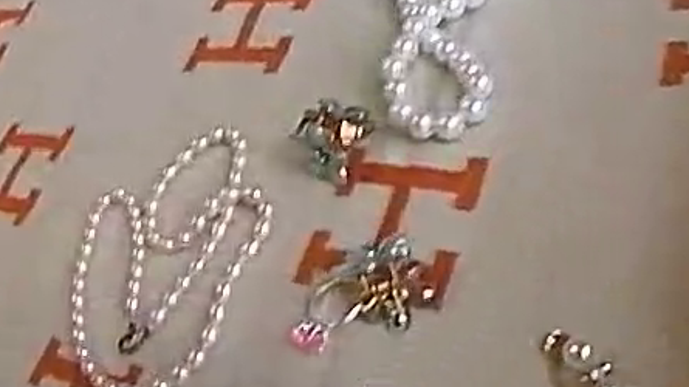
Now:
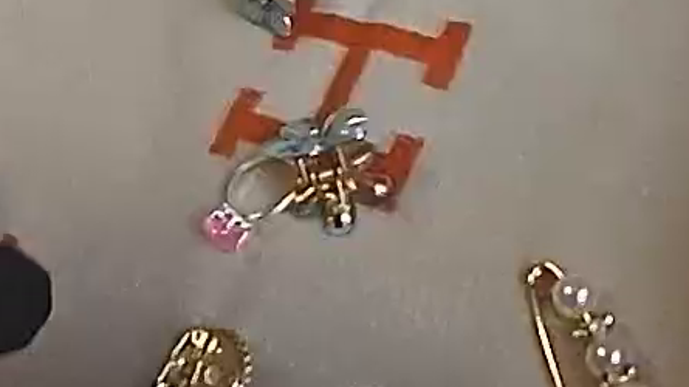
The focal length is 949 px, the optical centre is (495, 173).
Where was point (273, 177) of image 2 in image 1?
[344, 295]
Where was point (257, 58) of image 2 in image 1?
[323, 205]
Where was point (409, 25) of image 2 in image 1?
[439, 164]
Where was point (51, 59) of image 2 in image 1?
[154, 223]
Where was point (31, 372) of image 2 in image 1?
out of view
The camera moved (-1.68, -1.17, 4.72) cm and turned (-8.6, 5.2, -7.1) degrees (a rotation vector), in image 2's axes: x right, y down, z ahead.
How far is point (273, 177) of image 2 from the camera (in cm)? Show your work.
Same point in image 1: (344, 295)
Lens distortion: small
Corrected for the turn = (344, 295) rotated by (8.6, -5.2, 7.1) degrees = (250, 128)
Disparity in y = 128 − 177 = -49 px
Pixels from centre = 128 − 173 = -45 px
Depth = (focal length × move down − pixels from centre × move ahead) / disparity = (949 × (-1.17) − (-45) × 4.72) / (-49) = (-1110.33 − (-212.4)) / (-49) = -897.93 / (-49) = 18.3 cm
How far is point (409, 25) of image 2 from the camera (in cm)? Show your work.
Same point in image 1: (439, 164)
Lens distortion: small
Corrected for the turn = (439, 164) rotated by (8.6, -5.2, 7.1) degrees = (361, 7)
Disparity in x = 361 − 409 = -48 px
Pixels from centre = 361 − 495 = -134 px
Depth = (focal length × move right − pixels from centre × move ahead) / disparity = (949 × (-1.68) − (-134) × 4.72) / (-48) = (-1594.32 − (-632.48)) / (-48) = -961.84 / (-48) = 20.0 cm
